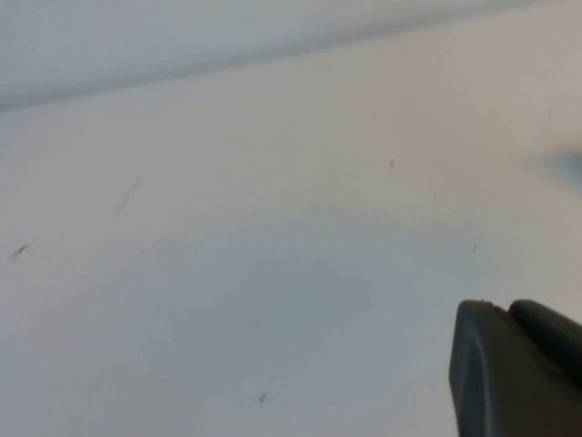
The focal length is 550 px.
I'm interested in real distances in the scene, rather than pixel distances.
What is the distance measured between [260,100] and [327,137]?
87mm

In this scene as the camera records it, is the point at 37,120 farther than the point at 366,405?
Yes

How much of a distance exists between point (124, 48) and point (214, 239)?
251 mm

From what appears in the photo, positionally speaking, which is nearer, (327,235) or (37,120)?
(327,235)

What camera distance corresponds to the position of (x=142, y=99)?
1.580 feet

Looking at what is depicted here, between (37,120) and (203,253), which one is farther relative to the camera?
(37,120)

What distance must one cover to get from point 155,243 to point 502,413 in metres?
0.273

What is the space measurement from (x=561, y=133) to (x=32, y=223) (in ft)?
1.121

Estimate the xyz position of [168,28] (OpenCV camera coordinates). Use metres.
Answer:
(-0.102, -0.169, 0.474)

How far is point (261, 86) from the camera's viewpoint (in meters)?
0.459

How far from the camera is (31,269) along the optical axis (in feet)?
1.070

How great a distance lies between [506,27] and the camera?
46.0 cm

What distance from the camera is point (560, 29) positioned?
0.442m

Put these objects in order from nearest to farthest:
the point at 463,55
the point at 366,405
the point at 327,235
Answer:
the point at 366,405 < the point at 327,235 < the point at 463,55

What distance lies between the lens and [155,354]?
0.853ft

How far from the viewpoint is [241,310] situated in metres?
0.272

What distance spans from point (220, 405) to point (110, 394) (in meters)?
0.053

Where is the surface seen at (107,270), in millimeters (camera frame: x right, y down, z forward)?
(-102, 25, 312)

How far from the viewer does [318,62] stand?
472 mm

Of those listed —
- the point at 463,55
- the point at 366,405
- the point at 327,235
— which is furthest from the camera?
the point at 463,55

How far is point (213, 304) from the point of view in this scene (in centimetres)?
27.8

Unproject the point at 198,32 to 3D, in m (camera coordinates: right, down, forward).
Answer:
(-0.077, -0.168, 0.480)

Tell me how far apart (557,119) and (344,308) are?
202 millimetres
